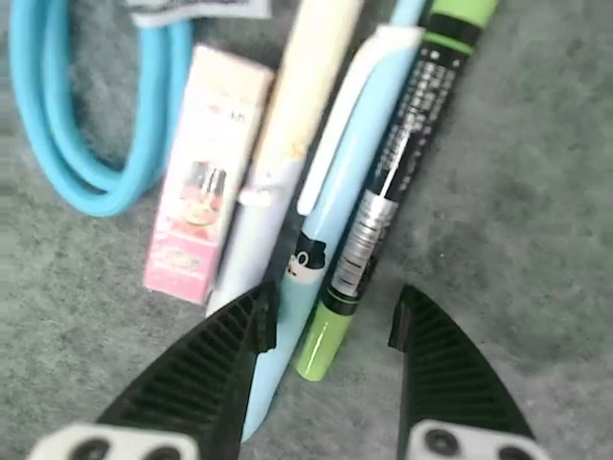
Quick one: is the pink eraser under 3 centimetres wide?
A: No B: Yes
=> B: Yes
Okay, and how long is the pink eraser?
A: 5.9 centimetres B: 16.1 centimetres C: 9.7 centimetres D: 3.5 centimetres
=> A: 5.9 centimetres
Tell me the distance between the pink eraser at <201, 216> and the green pen at <402, 153>.
A: 13.5 centimetres B: 5.0 centimetres C: 3.1 centimetres D: 8.3 centimetres
=> B: 5.0 centimetres
